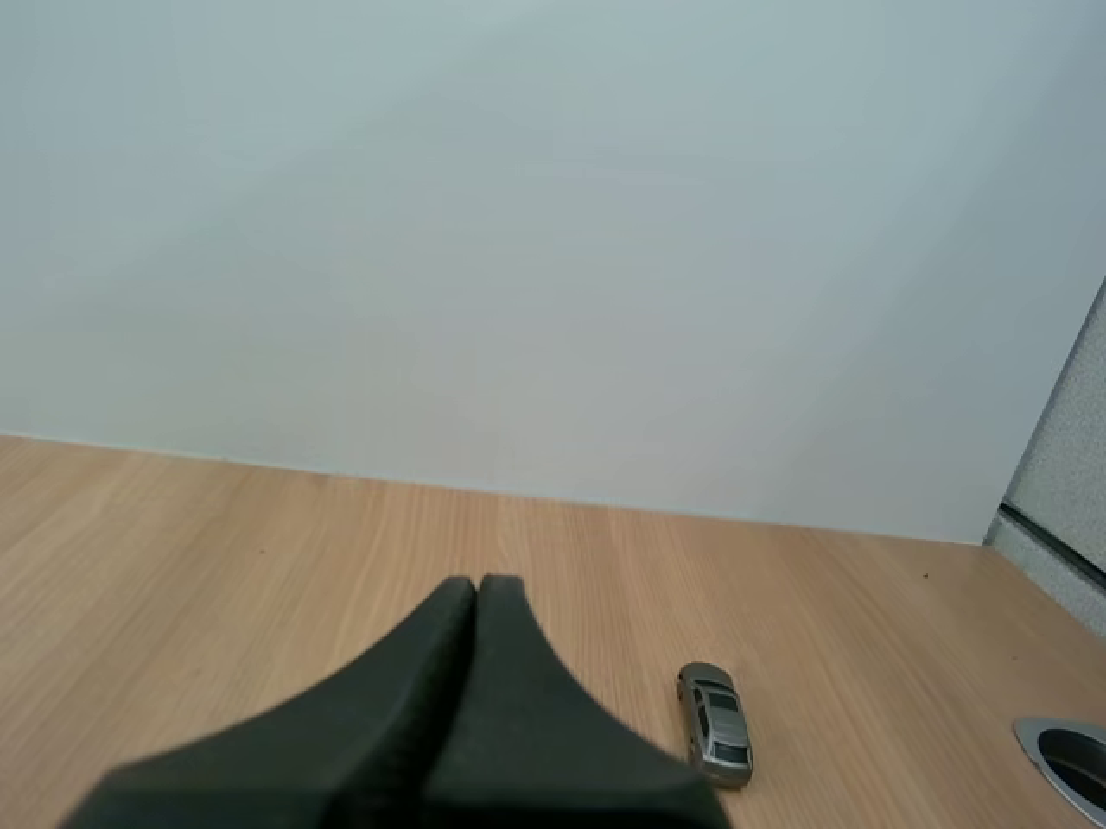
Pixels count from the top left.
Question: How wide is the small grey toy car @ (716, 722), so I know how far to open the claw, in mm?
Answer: approx. 27 mm

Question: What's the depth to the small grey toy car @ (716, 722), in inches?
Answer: approx. 12.0 in

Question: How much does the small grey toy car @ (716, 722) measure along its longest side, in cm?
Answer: approx. 6.1 cm

